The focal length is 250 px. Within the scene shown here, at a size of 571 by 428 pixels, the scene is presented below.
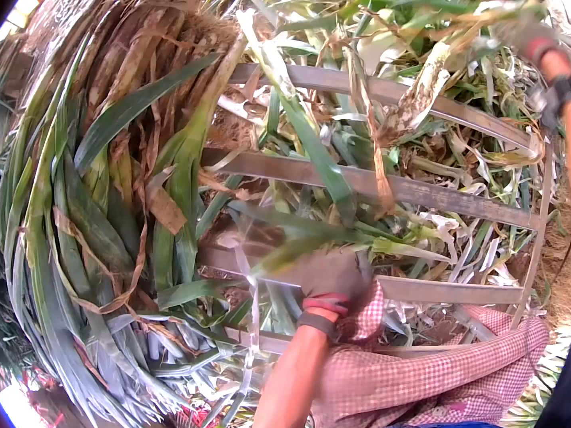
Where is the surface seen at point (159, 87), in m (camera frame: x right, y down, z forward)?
(-0.182, -0.170, 0.274)

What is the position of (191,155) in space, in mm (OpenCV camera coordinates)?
(-138, -84, 330)

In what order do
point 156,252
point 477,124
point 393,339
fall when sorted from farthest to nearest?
1. point 393,339
2. point 477,124
3. point 156,252

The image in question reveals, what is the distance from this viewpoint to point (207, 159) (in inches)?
15.56

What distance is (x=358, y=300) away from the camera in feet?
1.197

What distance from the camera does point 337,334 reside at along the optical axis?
12.88 inches

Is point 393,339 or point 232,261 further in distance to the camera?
point 393,339

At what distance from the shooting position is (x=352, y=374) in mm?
280

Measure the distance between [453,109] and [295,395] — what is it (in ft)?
1.705

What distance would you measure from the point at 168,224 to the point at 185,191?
0.051 meters

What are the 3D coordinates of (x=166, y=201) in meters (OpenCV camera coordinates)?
(-0.159, -0.017, 0.298)

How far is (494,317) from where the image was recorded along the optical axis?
44.2 cm

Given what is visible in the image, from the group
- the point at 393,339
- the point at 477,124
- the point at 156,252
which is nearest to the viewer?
the point at 156,252

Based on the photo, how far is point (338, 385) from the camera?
274 millimetres

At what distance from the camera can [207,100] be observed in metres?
0.341

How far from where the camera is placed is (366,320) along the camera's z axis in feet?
1.159

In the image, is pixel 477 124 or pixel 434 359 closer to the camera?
pixel 434 359

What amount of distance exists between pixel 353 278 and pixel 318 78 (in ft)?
1.091

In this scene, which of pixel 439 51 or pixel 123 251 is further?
pixel 439 51

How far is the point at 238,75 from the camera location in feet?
1.274

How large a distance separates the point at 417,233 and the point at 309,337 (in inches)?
15.98

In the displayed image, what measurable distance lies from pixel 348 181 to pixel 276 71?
0.736ft

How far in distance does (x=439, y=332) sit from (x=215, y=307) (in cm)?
73.8
